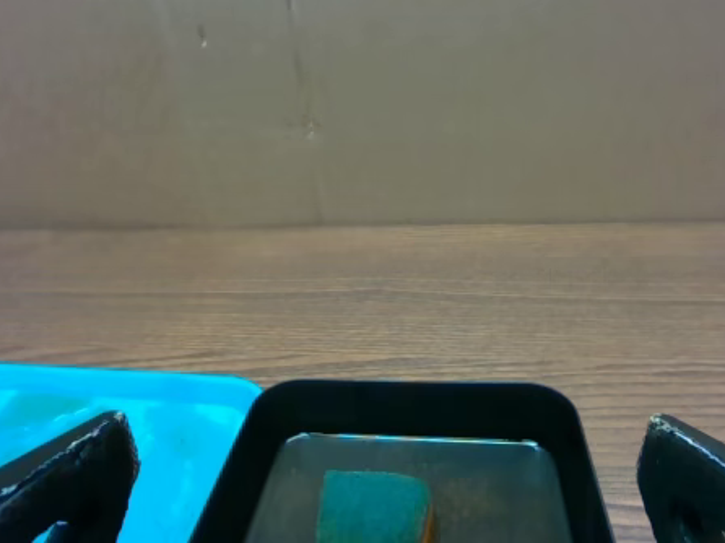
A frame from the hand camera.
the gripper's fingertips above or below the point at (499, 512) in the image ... above
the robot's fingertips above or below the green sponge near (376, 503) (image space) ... above
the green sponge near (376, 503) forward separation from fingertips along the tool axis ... 11.0 centimeters
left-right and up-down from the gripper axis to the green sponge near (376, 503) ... 0.4 centimeters to the left and 14.9 centimeters down
